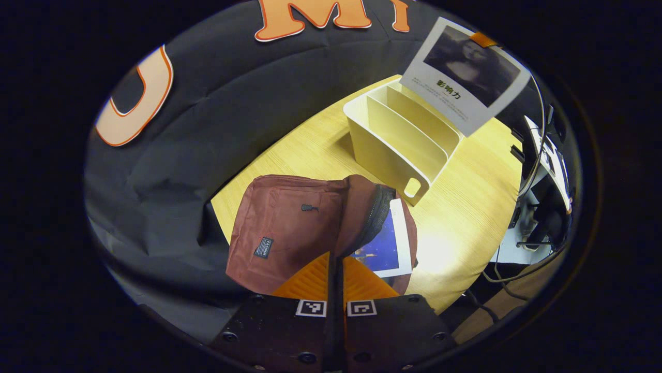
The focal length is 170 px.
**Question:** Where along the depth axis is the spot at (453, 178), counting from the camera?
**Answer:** approximately 382 millimeters

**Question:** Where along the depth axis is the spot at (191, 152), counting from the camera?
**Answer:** approximately 296 millimeters

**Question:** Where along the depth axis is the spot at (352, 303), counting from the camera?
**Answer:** approximately 66 millimeters

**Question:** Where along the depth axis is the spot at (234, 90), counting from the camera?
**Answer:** approximately 250 millimeters

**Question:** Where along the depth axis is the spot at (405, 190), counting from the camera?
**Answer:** approximately 370 millimeters

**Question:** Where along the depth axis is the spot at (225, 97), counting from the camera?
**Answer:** approximately 253 millimeters

